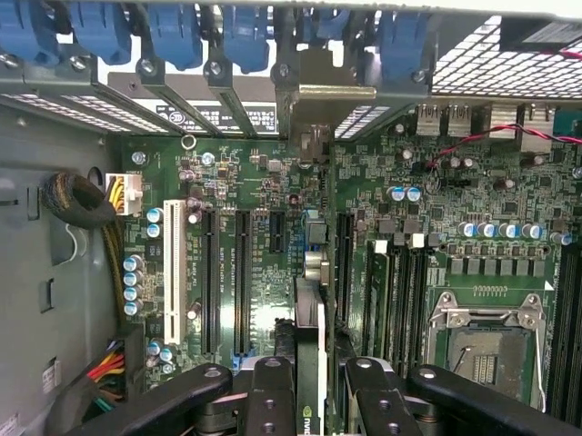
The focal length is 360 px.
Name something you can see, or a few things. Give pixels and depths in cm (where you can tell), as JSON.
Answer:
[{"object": "green motherboard", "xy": [263, 272], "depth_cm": 22.3}, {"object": "empty processor socket", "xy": [482, 341], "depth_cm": 22.7}, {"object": "blue slot latches", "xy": [245, 36], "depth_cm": 9.2}, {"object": "gpu", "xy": [310, 318]}]

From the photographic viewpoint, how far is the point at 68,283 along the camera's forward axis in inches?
7.01

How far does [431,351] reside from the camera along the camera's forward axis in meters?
0.228

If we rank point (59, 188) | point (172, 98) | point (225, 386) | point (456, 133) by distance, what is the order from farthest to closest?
point (456, 133) → point (59, 188) → point (172, 98) → point (225, 386)

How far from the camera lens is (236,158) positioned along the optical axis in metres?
0.216

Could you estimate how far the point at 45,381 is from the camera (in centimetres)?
16.3

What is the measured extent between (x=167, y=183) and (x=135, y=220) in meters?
0.031

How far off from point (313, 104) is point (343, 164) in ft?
0.341

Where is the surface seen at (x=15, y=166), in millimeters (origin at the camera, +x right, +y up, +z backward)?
(-109, 22, -140)

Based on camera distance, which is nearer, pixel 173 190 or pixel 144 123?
pixel 144 123

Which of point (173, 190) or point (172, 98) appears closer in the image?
point (172, 98)

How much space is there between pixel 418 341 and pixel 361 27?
7.56 inches

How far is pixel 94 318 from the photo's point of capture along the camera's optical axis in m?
0.201

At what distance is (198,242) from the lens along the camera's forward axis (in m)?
0.219

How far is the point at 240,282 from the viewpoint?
0.223 meters

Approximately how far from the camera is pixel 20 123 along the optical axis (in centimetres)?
14.1

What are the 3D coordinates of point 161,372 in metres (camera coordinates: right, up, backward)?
(-0.082, -0.096, -0.226)

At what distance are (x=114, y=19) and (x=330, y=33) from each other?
0.057 meters
